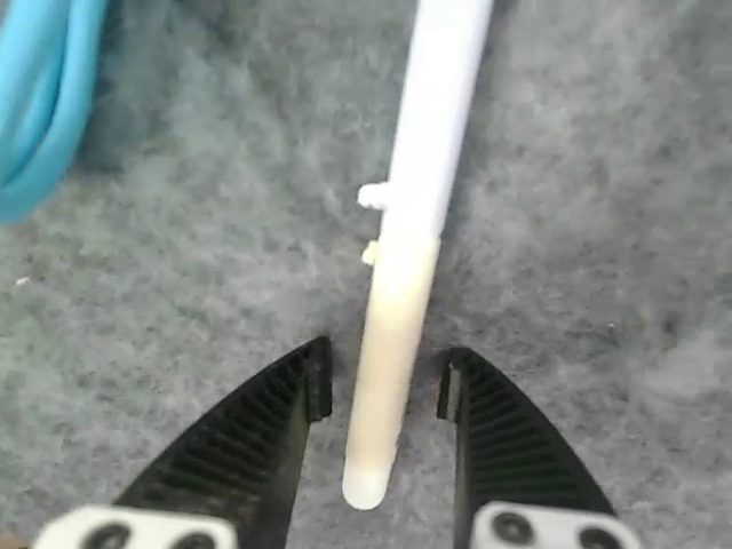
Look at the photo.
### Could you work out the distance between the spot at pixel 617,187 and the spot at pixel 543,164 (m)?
Around 0.016 m, point to point.

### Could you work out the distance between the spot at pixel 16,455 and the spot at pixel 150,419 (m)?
Around 0.038 m, point to point.

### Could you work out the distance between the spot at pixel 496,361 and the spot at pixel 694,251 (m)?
Around 0.049 m, point to point.

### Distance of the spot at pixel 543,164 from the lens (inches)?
It's 4.1 in away.

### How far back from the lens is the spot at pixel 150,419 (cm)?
The depth is 12.6 cm.

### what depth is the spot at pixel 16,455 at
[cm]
13.1 cm or so.

